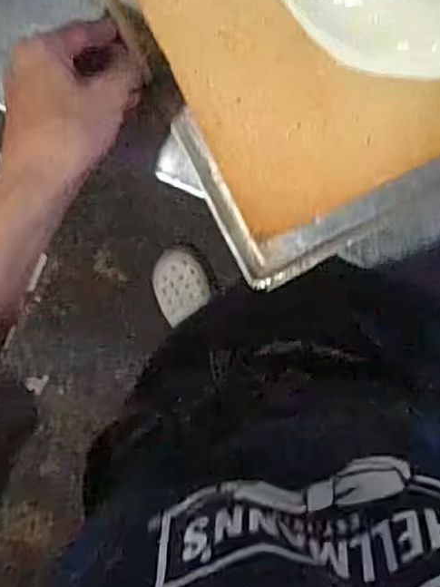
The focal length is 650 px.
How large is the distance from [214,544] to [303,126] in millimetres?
282

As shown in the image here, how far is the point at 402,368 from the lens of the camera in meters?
0.497

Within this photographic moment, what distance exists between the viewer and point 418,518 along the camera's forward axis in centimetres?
26.3

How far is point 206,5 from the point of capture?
0.435m

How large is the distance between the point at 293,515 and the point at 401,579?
53mm

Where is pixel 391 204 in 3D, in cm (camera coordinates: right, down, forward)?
(12.9, -6.7, 47.4)

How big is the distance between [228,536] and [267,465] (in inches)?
7.84

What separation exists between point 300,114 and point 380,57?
0.227ft

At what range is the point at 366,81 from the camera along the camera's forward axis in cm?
42.9

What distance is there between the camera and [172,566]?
268 mm

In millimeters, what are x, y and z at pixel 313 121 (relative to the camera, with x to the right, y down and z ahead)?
(66, -122, 444)

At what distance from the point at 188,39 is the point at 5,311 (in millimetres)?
214

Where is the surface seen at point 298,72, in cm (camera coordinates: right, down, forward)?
(5.5, -15.5, 43.6)

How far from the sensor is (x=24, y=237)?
1.243 feet

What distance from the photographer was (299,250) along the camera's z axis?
0.488 metres

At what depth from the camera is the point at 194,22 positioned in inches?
17.27

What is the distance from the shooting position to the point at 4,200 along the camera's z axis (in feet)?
1.221
